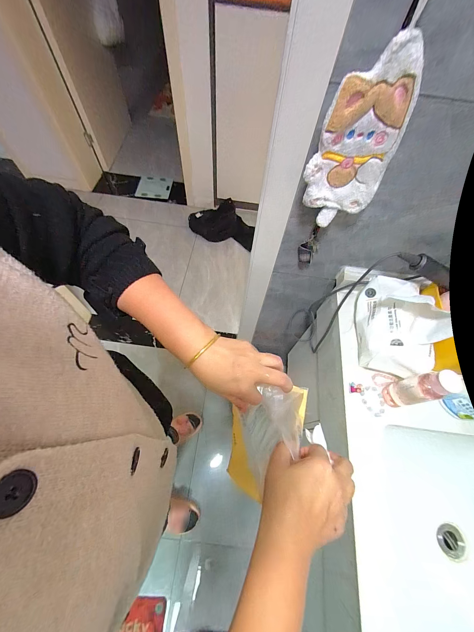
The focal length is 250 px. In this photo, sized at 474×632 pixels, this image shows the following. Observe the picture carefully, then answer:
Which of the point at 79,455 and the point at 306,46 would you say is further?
the point at 306,46

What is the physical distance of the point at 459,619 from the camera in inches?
22.11

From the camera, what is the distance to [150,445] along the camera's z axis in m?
0.246

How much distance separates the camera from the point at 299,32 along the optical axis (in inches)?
11.10

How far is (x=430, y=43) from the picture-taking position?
0.289 metres

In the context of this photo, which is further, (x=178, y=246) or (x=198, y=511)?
(x=178, y=246)

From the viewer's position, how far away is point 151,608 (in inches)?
37.46

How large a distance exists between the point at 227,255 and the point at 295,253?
4.089 feet

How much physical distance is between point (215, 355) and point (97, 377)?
5.54 inches

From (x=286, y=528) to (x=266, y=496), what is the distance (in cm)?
3.1

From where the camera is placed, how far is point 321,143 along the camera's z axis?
0.359 m

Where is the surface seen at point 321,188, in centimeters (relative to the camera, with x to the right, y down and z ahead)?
(14.5, -21.8, 42.5)

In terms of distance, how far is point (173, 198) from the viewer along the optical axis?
2.257 meters

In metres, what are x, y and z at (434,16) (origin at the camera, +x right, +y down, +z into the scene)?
(0.213, -0.323, 0.268)

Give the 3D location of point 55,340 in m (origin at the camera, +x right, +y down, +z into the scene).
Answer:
(-0.126, 0.017, 0.172)

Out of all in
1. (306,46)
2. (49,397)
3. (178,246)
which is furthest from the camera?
(178,246)

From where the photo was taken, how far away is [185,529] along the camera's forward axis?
39.89 inches

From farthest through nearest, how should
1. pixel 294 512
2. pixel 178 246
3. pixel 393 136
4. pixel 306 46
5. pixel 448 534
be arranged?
pixel 178 246 > pixel 448 534 > pixel 393 136 > pixel 306 46 > pixel 294 512

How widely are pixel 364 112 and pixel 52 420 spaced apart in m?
0.472

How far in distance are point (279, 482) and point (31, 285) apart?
0.909 feet

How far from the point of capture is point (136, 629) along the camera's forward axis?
3.003 ft

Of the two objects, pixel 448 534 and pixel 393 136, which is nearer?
pixel 393 136

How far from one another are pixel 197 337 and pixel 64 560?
0.681 feet
